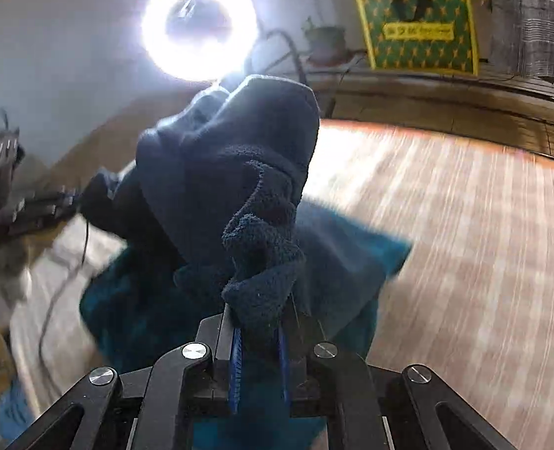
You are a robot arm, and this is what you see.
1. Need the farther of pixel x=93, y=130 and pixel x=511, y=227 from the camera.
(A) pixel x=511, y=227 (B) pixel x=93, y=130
B
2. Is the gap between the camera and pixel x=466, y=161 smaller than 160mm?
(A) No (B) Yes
A
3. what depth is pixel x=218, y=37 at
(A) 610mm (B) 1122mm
A
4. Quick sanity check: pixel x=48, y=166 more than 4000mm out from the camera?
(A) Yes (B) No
B
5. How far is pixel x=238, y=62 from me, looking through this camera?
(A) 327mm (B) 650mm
B
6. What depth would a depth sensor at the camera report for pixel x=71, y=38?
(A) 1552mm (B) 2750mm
A
